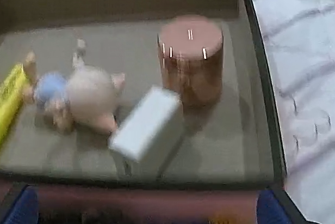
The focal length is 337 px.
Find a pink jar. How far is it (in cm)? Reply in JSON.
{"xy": [193, 66], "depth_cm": 21.7}
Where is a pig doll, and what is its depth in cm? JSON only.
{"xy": [87, 93], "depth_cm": 22.8}
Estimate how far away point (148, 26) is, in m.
0.33
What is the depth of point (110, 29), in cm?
34.0
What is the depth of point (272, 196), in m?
0.10
